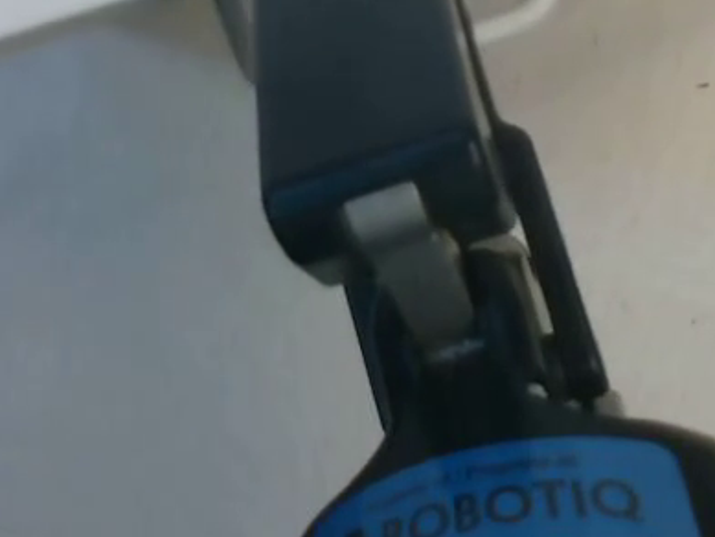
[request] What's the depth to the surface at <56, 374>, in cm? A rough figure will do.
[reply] 60 cm
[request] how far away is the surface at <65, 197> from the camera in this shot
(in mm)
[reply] 568 mm
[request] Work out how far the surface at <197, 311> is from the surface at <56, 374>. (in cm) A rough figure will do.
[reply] 9 cm
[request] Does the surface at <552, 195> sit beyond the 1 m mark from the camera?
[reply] no
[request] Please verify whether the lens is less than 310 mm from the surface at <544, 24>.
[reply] no
